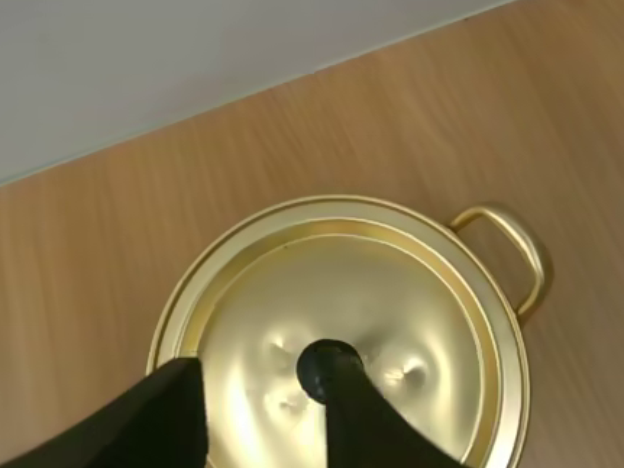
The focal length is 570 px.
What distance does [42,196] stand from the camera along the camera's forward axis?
389mm

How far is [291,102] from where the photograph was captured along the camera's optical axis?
0.374 meters

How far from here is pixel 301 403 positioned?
248mm

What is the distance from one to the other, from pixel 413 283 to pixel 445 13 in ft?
0.646

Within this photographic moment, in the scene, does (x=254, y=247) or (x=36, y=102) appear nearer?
(x=254, y=247)

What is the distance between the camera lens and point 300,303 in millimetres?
265

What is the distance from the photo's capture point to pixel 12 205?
1.286ft

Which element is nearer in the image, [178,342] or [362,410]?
[362,410]

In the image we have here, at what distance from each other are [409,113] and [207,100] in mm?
132

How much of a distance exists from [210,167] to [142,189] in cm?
4.8

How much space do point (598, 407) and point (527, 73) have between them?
0.665 ft

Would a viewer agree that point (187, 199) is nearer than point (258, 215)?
No

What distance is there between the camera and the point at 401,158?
0.349 m

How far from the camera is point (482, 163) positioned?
1.113 ft

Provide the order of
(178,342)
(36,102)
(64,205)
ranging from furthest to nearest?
(64,205) → (36,102) → (178,342)

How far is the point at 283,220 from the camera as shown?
27.6 cm

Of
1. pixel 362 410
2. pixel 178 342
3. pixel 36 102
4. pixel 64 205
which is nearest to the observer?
pixel 362 410

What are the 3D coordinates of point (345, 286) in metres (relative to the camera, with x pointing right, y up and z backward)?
(0.016, -0.024, -0.265)

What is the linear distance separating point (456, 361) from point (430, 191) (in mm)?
124

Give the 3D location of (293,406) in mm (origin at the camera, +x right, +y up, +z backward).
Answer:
(-8, -76, -248)

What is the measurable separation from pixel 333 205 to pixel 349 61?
0.144 metres

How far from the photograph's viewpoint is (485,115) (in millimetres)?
348

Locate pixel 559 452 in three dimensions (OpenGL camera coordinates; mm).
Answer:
(128, -113, -287)
